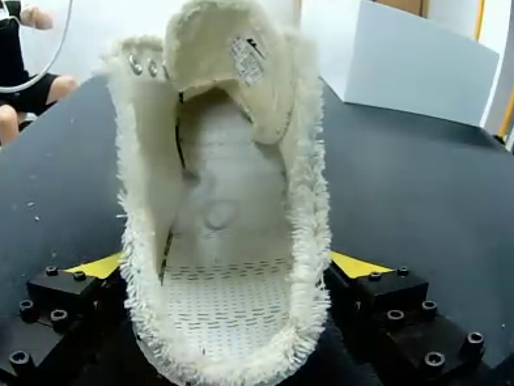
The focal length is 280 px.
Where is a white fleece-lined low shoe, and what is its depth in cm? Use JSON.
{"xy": [219, 266], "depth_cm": 11.2}
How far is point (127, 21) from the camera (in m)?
1.391
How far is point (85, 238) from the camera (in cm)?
13.6
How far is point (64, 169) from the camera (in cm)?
19.0
